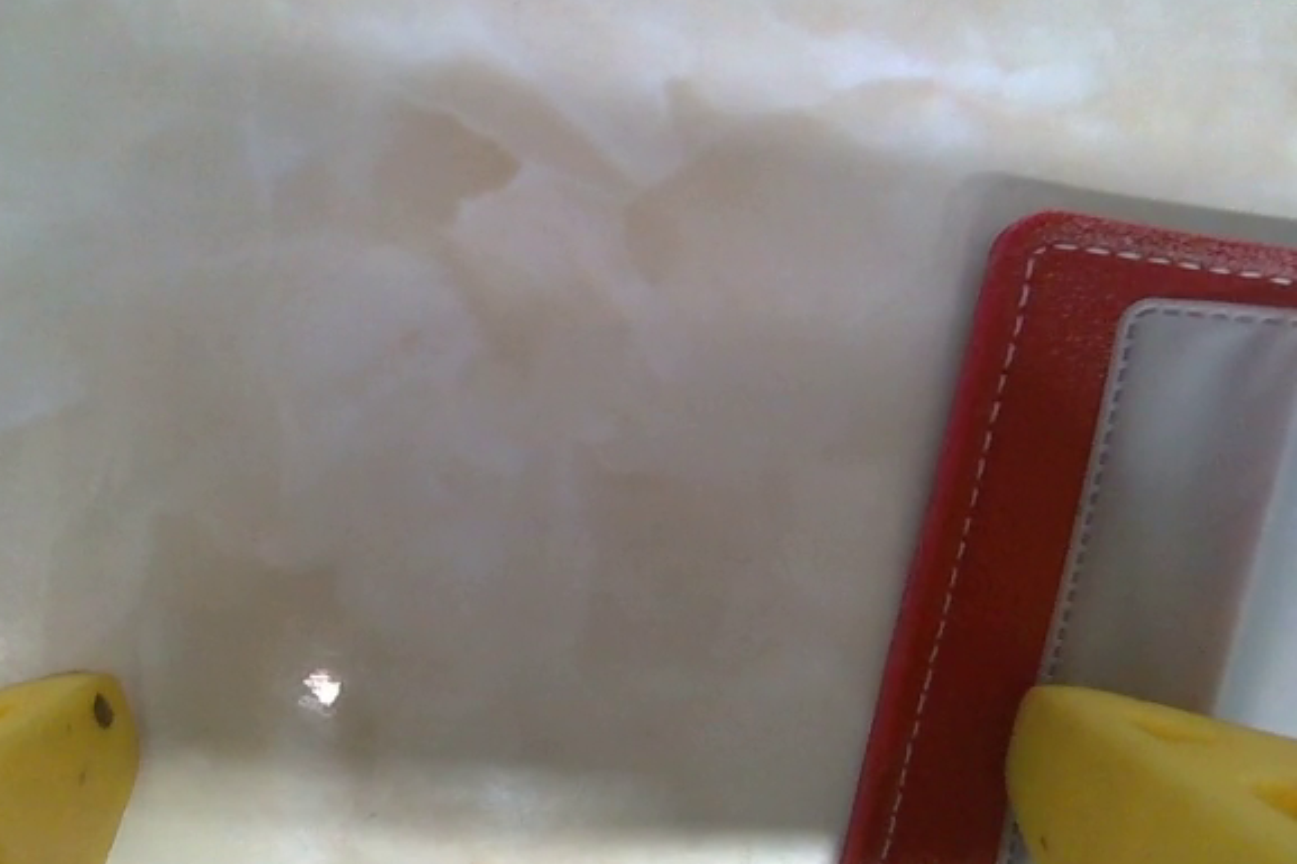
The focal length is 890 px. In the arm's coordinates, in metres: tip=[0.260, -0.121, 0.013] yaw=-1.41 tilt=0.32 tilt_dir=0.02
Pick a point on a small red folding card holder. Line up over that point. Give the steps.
Small red folding card holder: pixel (921, 860)
Going straight down, the gripper lands at: (570, 710)
Offset right in the picture ≈ 0.039 m
Offset up in the picture ≈ -0.016 m
Picture right, in the arm's axes = (cos(yaw), sin(yaw)) = (cos(-1.41), sin(-1.41)) = (0.160, -0.987)
Picture up, in the arm's axes = (-sin(yaw), cos(yaw)) = (0.987, 0.160)
Move = offset right × picture right + offset up × picture up = 0.039 × (0.160, -0.987) + (-0.016) × (0.987, 0.160) = (-0.010, -0.041) m
Target = tip + move = (0.260, -0.121) + (-0.010, -0.041) = (0.250, -0.162) m
Length of the move = √((-0.010)² + (-0.041)²) = 0.042 m
Lined up before the move (within 0.02 m)? 0.042 ≥ 0.02, so no
